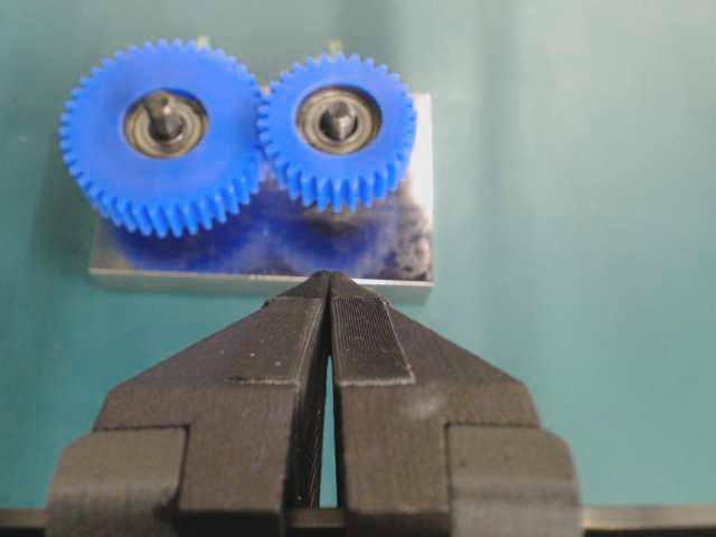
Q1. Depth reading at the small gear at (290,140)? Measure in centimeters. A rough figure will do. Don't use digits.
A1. Twenty-seven centimetres

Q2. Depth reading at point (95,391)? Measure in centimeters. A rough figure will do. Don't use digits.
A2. Thirty centimetres

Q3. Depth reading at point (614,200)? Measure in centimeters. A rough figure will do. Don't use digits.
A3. Thirty-five centimetres

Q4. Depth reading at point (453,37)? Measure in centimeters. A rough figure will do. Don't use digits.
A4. Thirty-eight centimetres

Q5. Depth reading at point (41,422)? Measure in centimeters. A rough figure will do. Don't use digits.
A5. Twenty-nine centimetres

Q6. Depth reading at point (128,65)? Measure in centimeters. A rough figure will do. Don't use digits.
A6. Twenty-nine centimetres

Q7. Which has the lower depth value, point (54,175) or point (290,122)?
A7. Point (290,122)

